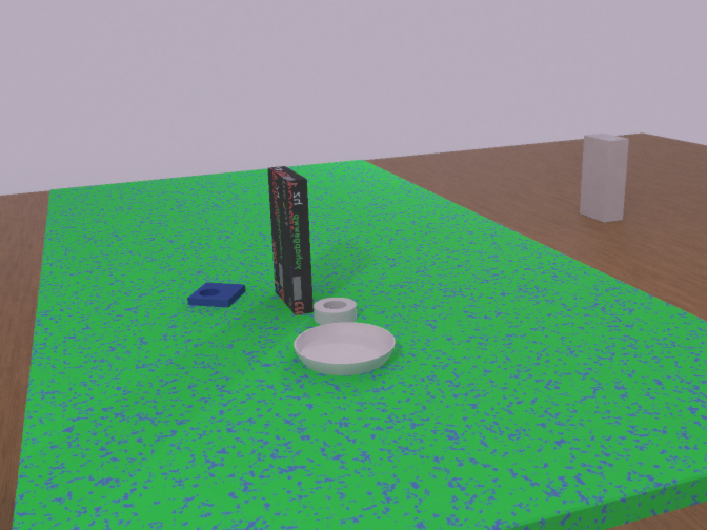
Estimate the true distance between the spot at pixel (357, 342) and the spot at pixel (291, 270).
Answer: ~15.0cm.
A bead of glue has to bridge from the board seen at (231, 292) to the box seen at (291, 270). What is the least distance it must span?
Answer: ~4.6cm.
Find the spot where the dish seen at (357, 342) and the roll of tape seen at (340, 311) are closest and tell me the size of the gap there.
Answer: ~3.4cm.
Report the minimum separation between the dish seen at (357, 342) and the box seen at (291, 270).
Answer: ~8.9cm.
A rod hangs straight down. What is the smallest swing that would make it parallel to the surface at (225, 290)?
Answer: ~89°.
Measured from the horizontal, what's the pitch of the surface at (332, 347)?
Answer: ~0°.
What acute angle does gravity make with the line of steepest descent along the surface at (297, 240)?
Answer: ~0°.
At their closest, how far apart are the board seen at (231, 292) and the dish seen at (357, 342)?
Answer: ~17.9cm.
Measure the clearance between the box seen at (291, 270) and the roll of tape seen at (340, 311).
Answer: ~0.9cm.
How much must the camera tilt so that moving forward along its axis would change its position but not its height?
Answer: ~18°.
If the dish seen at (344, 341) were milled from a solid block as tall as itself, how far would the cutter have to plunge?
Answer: ~1.4cm.
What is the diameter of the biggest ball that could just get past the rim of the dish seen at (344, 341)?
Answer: ~11.8cm.
